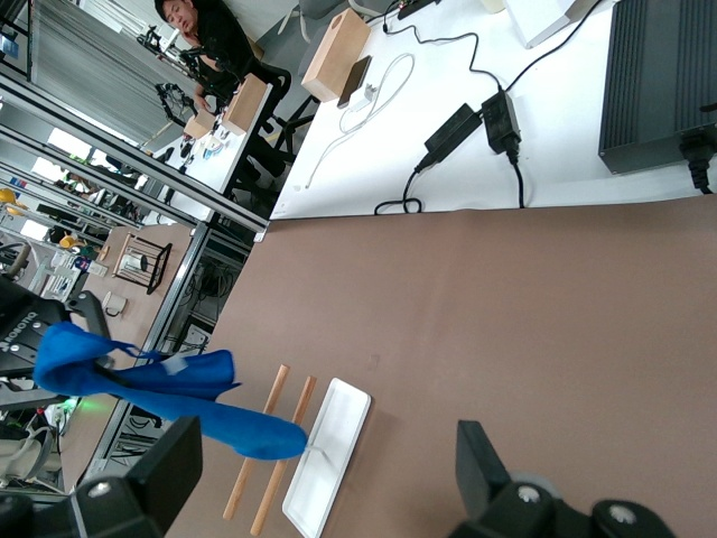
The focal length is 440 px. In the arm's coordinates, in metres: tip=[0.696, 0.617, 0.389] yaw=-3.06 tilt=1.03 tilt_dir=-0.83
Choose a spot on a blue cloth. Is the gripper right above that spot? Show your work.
Blue cloth: at (65, 369)
Spot straight below the gripper: (659, 511)
Gap right in the image ≈ -0.246 m
Gap up in the image ≈ 0.085 m
Image right, in the arm's axes = (cos(yaw), sin(yaw)) = (cos(-3.06), sin(-3.06)) = (-0.997, -0.082)
Image up, in the arm's axes = (-sin(yaw), cos(yaw)) = (0.082, -0.997)
Move = gap right * image right + gap up * image up = -0.246 * (-0.997, -0.082) + 0.085 * (0.082, -0.997) = (0.252, -0.065) m
New position = tip + move = (0.696, 0.617) + (0.252, -0.065) = (0.948, 0.552) m
Length of the move = sqrt(0.252^2 + (-0.065)^2) = 0.260 m
Lined up (within 0.02 m)? 0.260 >= 0.02, so no
